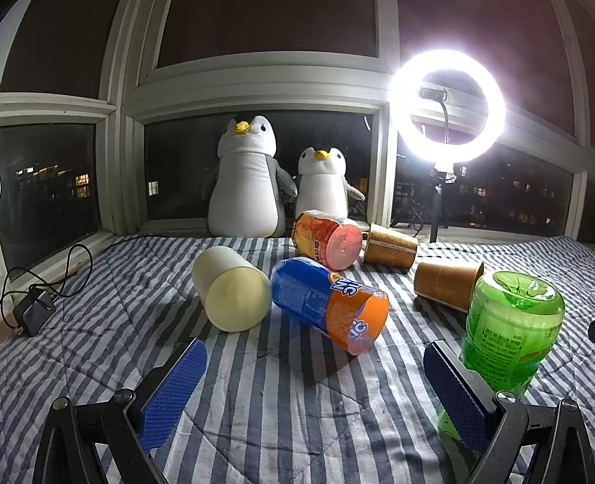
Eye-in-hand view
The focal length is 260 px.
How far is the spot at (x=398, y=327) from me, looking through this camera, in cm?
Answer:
27.0
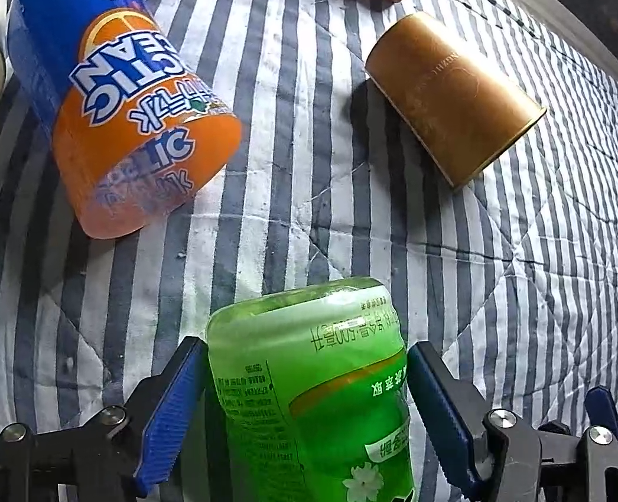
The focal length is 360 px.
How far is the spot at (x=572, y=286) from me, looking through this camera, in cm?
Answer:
22.6
